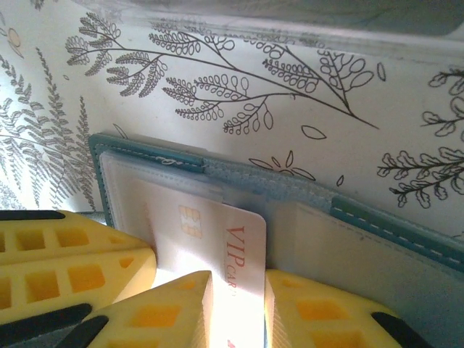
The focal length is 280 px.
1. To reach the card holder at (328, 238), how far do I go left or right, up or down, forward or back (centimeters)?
right by 2.5 cm / up by 2.3 cm / back by 0.7 cm
